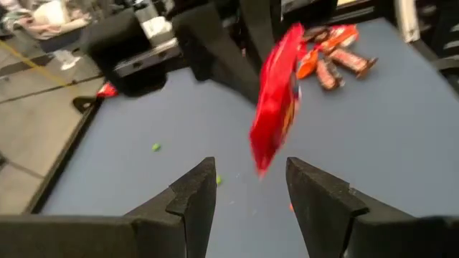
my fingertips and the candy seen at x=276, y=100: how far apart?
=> 35 mm
